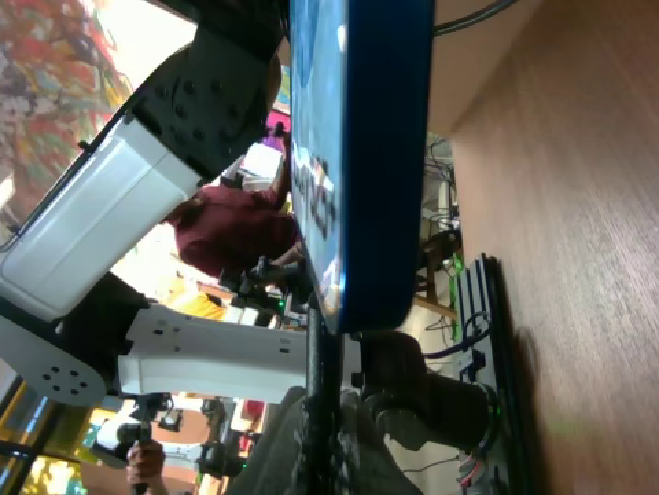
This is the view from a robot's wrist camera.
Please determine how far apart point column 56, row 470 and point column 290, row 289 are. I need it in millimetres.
Best guess: 3284 millimetres.
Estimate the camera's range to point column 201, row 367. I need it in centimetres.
Close to 35.2 centimetres.
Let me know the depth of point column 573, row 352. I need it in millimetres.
Around 391 millimetres.
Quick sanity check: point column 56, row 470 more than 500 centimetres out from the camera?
No.
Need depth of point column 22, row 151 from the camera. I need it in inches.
106.8 inches, roughly.
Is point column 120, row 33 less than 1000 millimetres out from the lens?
No.
